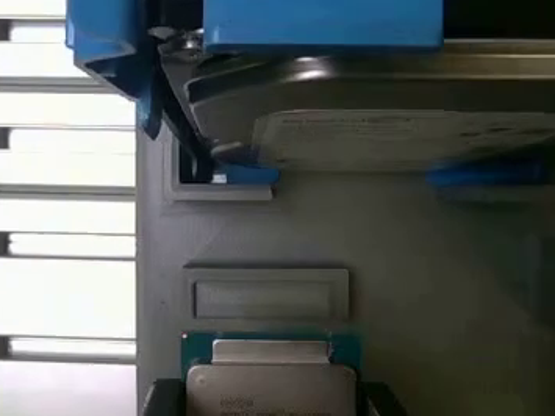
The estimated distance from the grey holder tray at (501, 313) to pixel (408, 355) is 1.4 inches.
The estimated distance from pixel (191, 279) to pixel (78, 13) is 6.2 inches.
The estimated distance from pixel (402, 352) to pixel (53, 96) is 6.3 inches.
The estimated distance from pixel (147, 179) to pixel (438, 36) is 6.5 inches.
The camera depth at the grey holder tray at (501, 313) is 8.9 inches.
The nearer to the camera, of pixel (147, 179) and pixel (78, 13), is pixel (78, 13).
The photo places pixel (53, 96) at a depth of 8.9 inches.
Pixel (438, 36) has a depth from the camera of 2.6 inches.
